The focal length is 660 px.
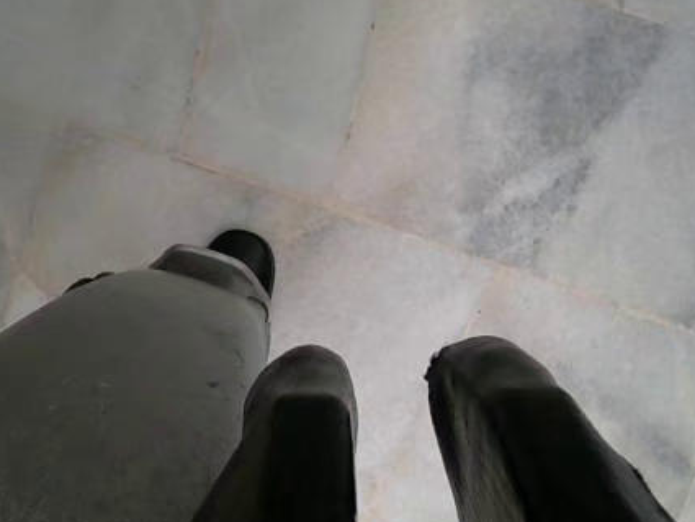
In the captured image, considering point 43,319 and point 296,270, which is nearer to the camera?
point 43,319

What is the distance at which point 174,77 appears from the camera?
600 mm

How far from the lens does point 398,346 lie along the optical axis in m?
0.64

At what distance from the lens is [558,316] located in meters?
0.65

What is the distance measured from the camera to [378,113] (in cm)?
62.0

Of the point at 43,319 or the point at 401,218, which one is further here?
the point at 401,218

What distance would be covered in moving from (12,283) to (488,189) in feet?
1.51

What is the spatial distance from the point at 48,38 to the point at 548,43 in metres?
0.45

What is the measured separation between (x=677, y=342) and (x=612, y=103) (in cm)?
23.8

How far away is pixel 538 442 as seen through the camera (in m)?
0.07

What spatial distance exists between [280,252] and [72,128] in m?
0.22

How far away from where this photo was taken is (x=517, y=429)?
0.07m

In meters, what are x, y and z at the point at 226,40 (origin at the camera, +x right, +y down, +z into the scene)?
(-0.109, -0.197, 0.598)

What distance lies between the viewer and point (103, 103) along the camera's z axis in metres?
0.60

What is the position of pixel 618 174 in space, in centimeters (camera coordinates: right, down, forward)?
(25.2, -8.0, 64.4)

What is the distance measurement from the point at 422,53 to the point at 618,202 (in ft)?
0.76

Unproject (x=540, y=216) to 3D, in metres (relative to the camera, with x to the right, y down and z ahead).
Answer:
(0.180, -0.041, 0.641)

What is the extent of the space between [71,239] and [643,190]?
1.773 ft

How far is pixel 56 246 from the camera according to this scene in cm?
60.8

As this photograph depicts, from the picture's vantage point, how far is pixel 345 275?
63.3 cm
